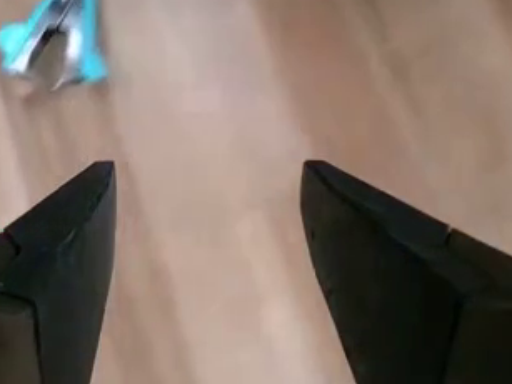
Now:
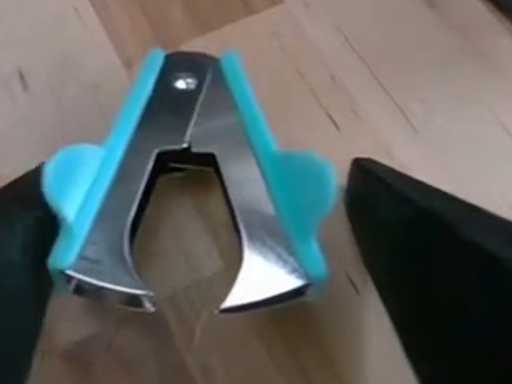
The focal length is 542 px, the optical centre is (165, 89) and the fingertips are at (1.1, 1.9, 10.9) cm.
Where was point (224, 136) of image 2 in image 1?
[70, 23]
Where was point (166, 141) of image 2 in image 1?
[50, 24]
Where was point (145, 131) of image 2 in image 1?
[43, 18]
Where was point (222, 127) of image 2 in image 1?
[75, 18]
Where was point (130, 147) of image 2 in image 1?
[36, 26]
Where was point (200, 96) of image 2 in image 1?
[69, 3]
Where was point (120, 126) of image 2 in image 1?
[34, 16]
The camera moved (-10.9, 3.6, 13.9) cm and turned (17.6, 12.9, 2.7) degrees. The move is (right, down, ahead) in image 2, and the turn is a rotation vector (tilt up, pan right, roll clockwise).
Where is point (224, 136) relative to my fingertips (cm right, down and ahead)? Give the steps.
Same point in image 1: (70, 23)
Lens distortion: small
Without the rotation = (70, 23) rotated by (-17.6, -12.9, -2.7) degrees = (-65, 201)
Shift in x = -65 - 224 = -289 px
Pixels from centre = -65 - 165 = -230 px
Depth = (focal length · move right - pixels from centre · move ahead) / shift = (542 · (-10.9) - (-230) · 13.9) / (-289) = (-5907.8 - (-3197)) / (-289) = -2710.8 / (-289) = 9.4 cm
Right of the camera = (x - centre x) · depth / focal length = (224 - 165) · 9.4 / 542 = 1.0 cm
Down from the camera = (y - centre y) · depth / focal length = (136 - 89) · 9.4 / 542 = 0.8 cm
From the fingertips = (right, down, depth) - fingertips = (1.0, 0.8, 9.4) - (1.1, 1.9, 10.9) = (-0.1, -1.1, -1.5) cm
Would the fingertips close on that exact spot? maybe
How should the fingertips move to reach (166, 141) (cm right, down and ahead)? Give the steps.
Same point in image 1: (50, 24)
Lens distortion: small
Without the rotation = (50, 24) rotated by (-17.6, -12.9, -2.7) degrees = (-89, 203)
Shift in x = -89 - 166 = -255 px
Pixels from centre = -89 - 165 = -254 px
Depth = (focal length · move right - pixels from centre · move ahead) / shift = (542 · (-10.9) - (-254) · 13.9) / (-255) = (-5907.8 - (-3530.6)) / (-255) = -2377.2 / (-255) = 9.3 cm
Right of the camera = (x - centre x) · depth / focal length = (166 - 165) · 9.3 / 542 = 0.0 cm
Down from the camera = (y - centre y) · depth / focal length = (141 - 89) · 9.3 / 542 = 0.9 cm
From the fingertips = (right, down, depth) - fingertips = (0.0, 0.9, 9.3) - (1.1, 1.9, 10.9) = (-1.1, -1.0, -1.6) cm
Would the fingertips close on that exact spot? maybe
